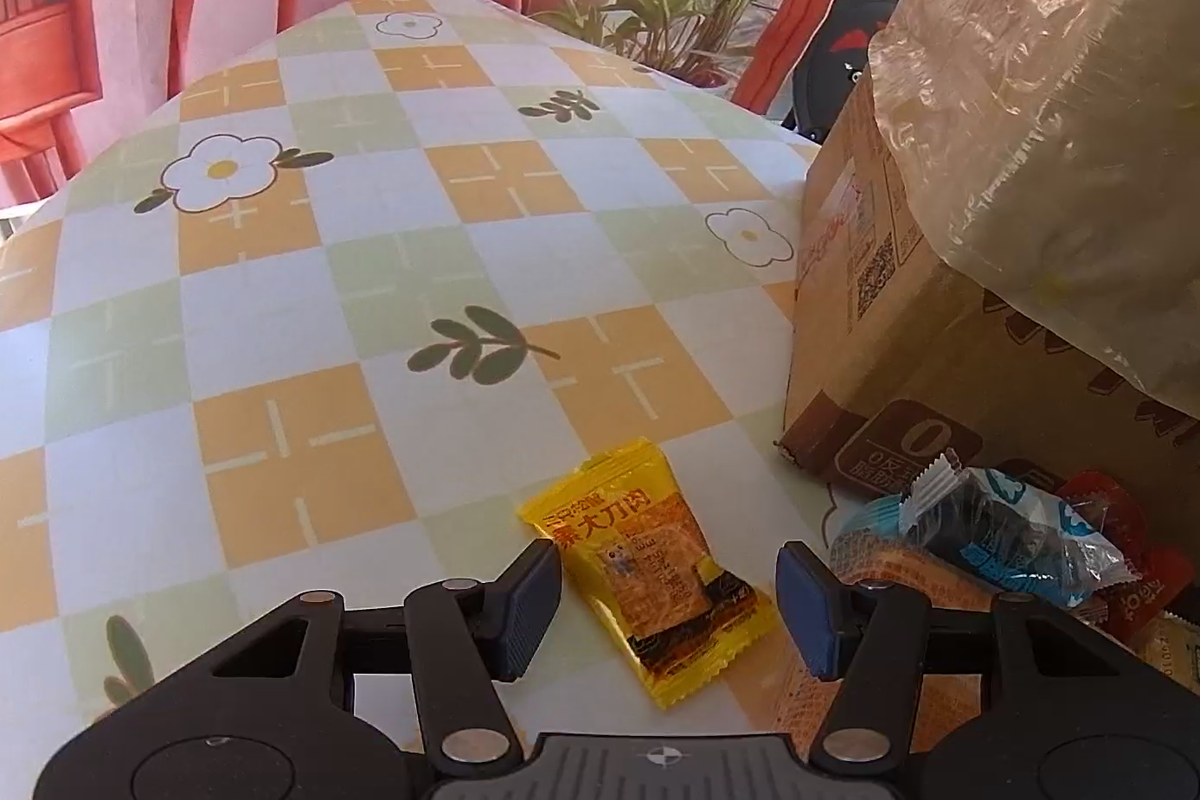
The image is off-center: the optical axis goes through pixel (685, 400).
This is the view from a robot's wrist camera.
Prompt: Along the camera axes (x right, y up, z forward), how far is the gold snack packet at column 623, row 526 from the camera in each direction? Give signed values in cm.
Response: (-1.3, -3.1, 16.9)

